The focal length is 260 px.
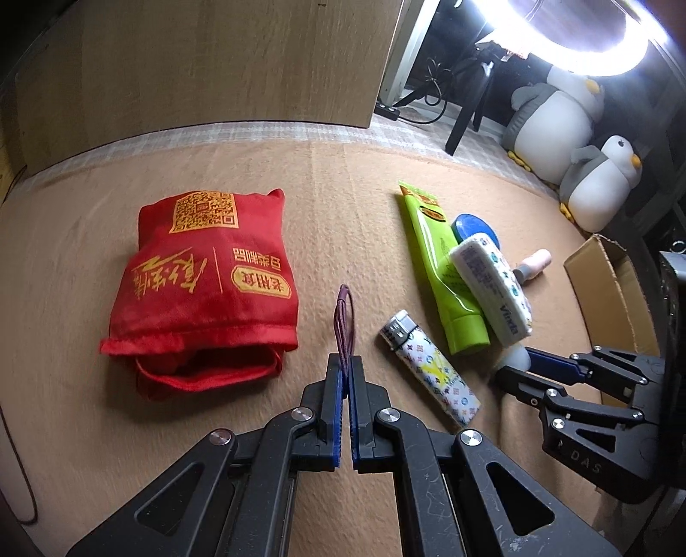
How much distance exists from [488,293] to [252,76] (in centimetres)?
30.3

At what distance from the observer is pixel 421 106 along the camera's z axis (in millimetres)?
359

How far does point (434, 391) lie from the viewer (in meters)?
0.14

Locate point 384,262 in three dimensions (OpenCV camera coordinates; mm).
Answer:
(28, -19, 183)

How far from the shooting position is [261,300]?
0.12m

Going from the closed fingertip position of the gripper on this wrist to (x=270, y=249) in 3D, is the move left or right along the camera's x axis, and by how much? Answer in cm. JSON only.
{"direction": "left", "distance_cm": 3.7}

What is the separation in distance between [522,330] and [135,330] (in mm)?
206

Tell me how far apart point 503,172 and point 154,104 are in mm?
489

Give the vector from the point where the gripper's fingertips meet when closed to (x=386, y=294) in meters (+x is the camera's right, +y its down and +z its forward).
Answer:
(0.028, -0.032, 0.041)

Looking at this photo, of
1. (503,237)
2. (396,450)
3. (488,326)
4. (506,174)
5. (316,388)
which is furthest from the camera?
(506,174)

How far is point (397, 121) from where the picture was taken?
12.47 inches

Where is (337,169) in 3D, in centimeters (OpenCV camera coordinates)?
(-0.6, -11.0, 22.3)

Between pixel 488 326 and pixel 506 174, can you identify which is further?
pixel 506 174

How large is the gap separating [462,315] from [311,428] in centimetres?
11.5

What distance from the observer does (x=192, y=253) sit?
0.10 meters

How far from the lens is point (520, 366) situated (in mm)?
149

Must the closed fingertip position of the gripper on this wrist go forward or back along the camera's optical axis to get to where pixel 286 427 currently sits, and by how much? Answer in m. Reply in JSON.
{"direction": "back", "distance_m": 0.059}

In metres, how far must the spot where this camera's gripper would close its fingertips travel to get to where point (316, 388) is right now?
0.03

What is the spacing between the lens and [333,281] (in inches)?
6.61

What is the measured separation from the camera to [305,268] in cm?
16.8

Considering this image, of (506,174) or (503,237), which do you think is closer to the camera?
(503,237)

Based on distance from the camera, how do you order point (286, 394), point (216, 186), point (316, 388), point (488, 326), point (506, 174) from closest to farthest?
point (316, 388) → point (286, 394) → point (488, 326) → point (216, 186) → point (506, 174)

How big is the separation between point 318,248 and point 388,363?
8.8 centimetres

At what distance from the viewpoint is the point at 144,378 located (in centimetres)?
8.8

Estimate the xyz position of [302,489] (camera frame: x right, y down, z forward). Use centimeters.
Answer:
(-2.2, 10.3, 10.7)

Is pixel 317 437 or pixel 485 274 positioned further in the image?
pixel 485 274

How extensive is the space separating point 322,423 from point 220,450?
3.3 cm
